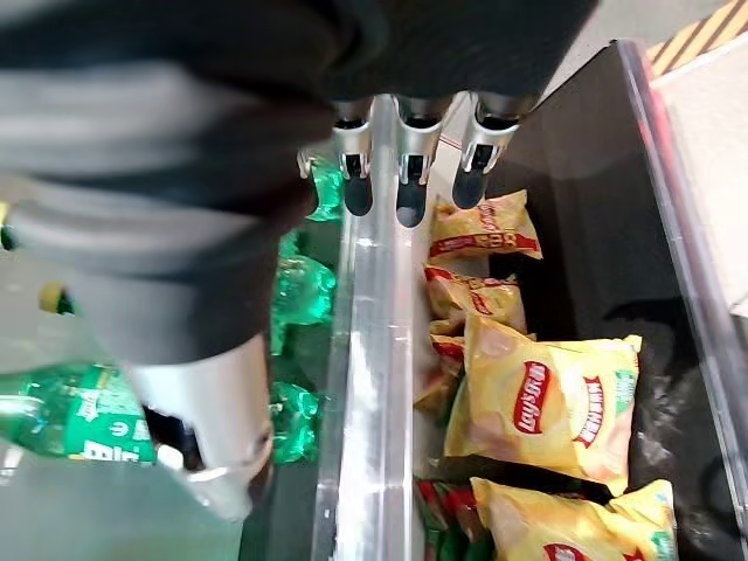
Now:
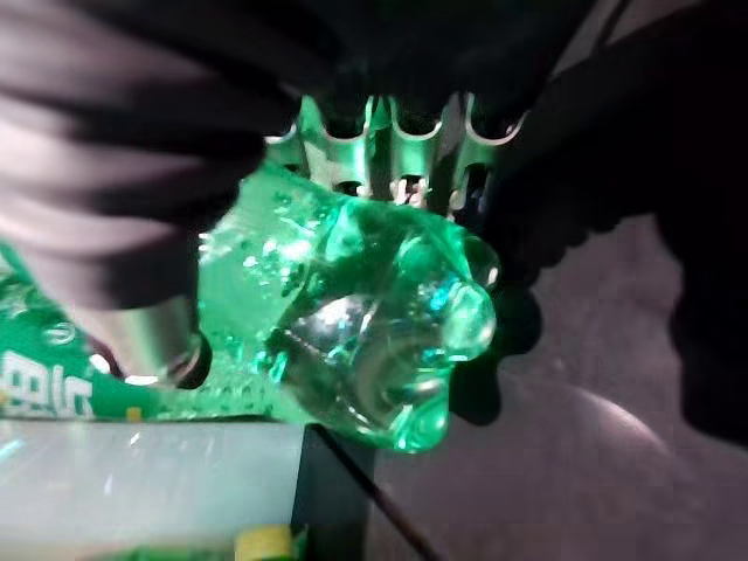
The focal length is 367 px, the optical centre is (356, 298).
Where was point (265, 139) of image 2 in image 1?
on the gripper
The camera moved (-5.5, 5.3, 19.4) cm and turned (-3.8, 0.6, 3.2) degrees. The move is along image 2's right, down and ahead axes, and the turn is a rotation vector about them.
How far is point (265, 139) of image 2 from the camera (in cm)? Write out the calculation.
Match in image 1: it moves with the camera, so can't triangulate
Depth ≈ 5.9 cm
